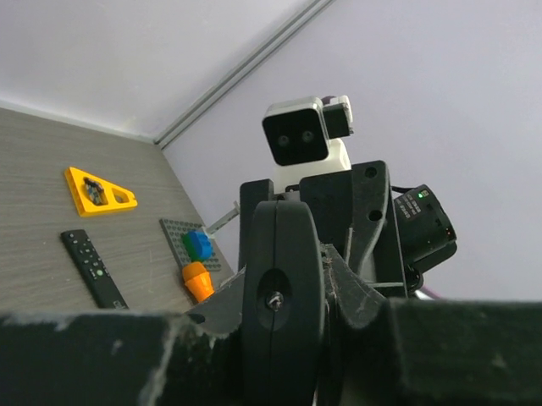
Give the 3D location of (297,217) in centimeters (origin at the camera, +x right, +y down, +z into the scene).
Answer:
(0.6, 0.3, 7.9)

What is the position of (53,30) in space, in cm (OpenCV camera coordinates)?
(-34.8, -28.0, 62.2)

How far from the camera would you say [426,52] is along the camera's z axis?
790 millimetres

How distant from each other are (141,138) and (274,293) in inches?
38.27

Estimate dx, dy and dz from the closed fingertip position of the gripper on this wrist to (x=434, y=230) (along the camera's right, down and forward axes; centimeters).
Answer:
(12.1, 0.3, 13.5)

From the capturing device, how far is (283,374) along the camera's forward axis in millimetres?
64

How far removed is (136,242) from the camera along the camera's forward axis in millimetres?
708

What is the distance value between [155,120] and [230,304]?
0.956 metres

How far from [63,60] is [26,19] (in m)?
0.097

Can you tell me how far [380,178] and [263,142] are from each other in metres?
0.739

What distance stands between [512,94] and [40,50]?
0.895 meters

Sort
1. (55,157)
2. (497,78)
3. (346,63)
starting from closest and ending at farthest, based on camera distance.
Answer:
(55,157) → (497,78) → (346,63)

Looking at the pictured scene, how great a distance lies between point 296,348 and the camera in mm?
65

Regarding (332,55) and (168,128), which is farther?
(168,128)

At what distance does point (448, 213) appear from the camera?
765mm

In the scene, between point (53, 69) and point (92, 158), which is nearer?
point (53, 69)

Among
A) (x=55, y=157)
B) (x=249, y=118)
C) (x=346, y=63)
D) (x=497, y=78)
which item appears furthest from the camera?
(x=249, y=118)

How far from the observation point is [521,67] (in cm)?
71.6

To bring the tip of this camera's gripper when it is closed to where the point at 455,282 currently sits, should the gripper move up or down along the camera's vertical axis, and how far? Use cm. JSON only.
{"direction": "down", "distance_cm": 15.5}

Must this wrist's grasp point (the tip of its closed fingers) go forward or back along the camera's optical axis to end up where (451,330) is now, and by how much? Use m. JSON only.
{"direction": "back", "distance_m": 0.117}

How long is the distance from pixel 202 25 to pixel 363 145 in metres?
0.435

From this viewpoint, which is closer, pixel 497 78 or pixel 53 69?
pixel 53 69

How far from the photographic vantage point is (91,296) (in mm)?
560

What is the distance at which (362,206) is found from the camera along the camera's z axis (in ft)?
0.690

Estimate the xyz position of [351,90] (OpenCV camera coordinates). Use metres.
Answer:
(0.194, -0.269, 0.854)

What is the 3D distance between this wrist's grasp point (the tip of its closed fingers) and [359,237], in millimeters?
58

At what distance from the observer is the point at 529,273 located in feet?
2.303
